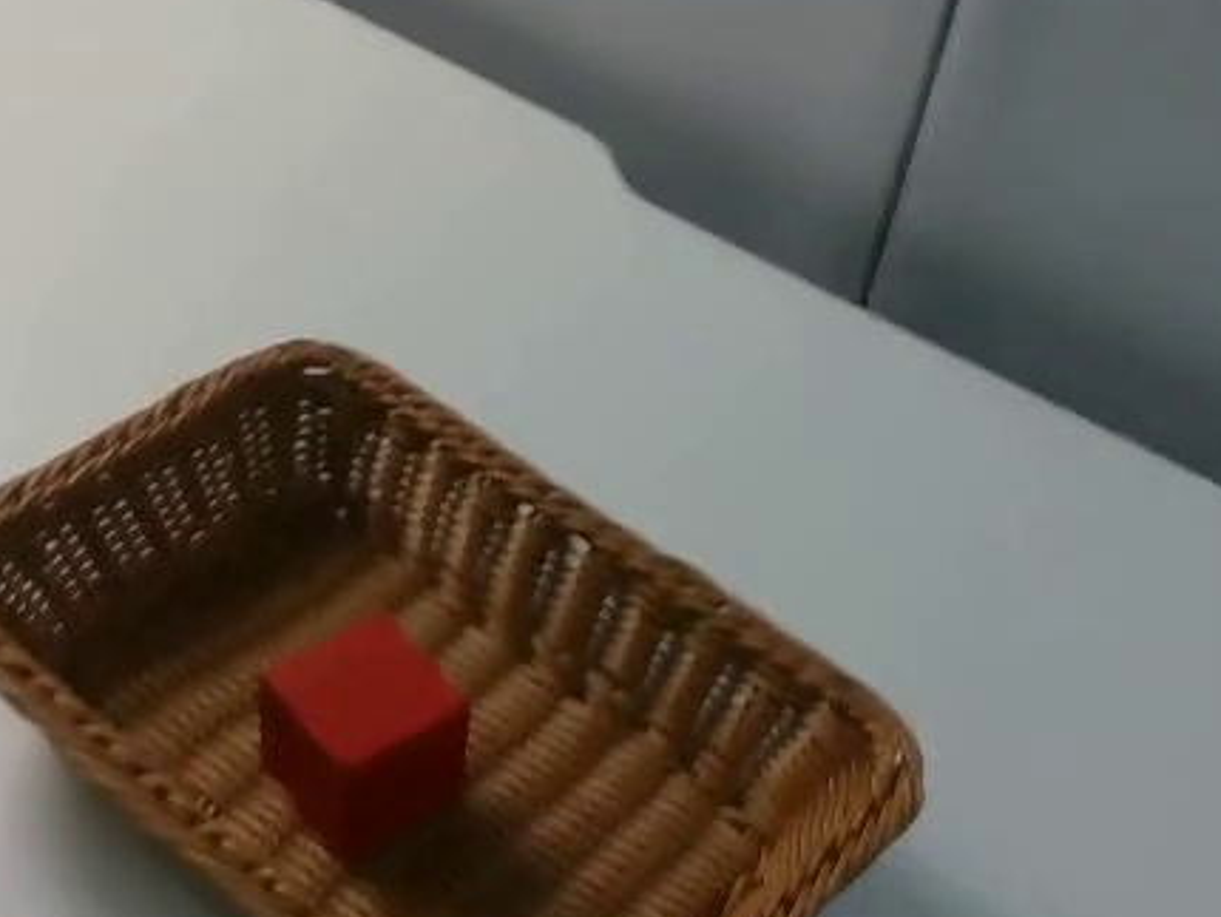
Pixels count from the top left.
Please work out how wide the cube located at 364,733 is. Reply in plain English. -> The true width of the cube located at 364,733 is 67 mm.
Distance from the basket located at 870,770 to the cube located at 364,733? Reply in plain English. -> Straight-line distance, the cube located at 364,733 to the basket located at 870,770: 154 mm.
